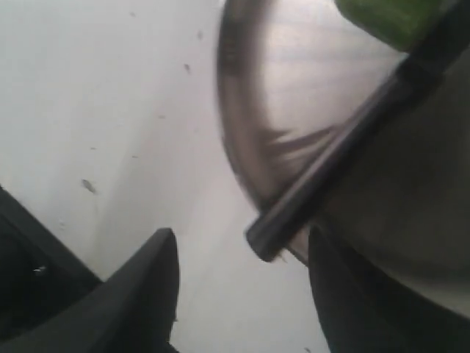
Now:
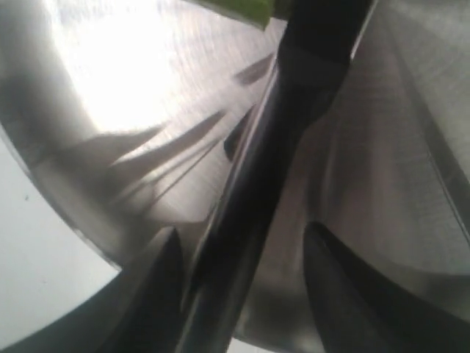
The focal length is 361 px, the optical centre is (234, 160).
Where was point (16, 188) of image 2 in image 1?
[195, 123]
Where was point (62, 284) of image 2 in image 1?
[194, 198]
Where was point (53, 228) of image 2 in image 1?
[206, 156]
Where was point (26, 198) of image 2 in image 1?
[198, 131]
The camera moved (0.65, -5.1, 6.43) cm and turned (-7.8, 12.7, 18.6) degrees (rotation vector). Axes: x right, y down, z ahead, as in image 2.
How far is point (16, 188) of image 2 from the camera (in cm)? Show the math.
Match in image 1: (195, 123)
Lens distortion: small
With the camera's turn undone = (195, 123) rotated by (7.8, -12.7, -18.6) degrees = (91, 99)
Disparity in y = 99 - 188 = -89 px
Pixels from centre = 99 - 160 = -61 px
Depth = (focal length * move down - pixels from centre * move ahead) / disparity = (361 * (-5.1) - (-61) * 6.43) / (-89) = (-1841.1 - (-392.23)) / (-89) = -1448.87 / (-89) = 16.3 cm
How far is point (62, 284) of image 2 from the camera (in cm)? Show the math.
Match in image 1: (194, 198)
Lens distortion: small
With the camera's turn undone = (194, 198) rotated by (7.8, -12.7, -18.6) degrees = (119, 174)
Disparity in y = 174 - 284 = -110 px
Pixels from centre = 174 - 160 = 14 px
Depth = (focal length * move down - pixels from centre * move ahead) / disparity = (361 * (-5.1) - 14 * 6.43) / (-110) = (-1841.1 - 90.02) / (-110) = -1931.12 / (-110) = 17.6 cm
